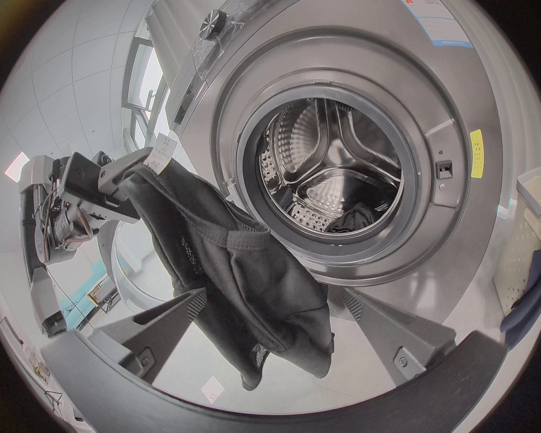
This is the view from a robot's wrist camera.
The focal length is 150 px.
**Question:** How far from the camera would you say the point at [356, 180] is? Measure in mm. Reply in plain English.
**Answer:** 444 millimeters or so.

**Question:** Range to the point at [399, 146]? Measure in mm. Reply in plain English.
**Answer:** 123 millimeters from the camera.

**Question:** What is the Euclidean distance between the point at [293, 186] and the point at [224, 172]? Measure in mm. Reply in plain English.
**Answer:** Around 340 millimeters, point to point.

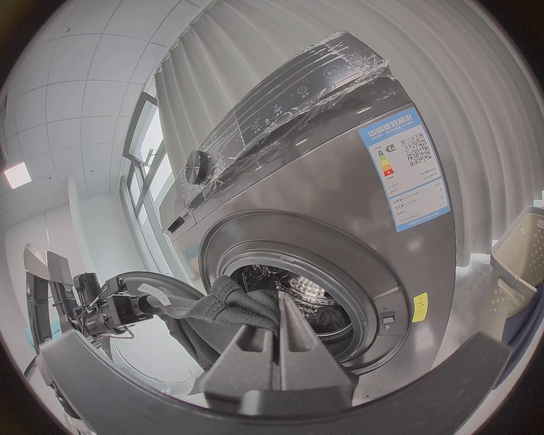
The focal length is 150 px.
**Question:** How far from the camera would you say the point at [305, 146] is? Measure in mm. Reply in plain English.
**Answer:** 147 millimeters or so.

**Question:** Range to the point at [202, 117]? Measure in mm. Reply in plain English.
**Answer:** 855 millimeters from the camera.

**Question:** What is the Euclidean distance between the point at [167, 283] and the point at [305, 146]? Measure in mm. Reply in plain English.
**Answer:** Around 421 millimeters, point to point.

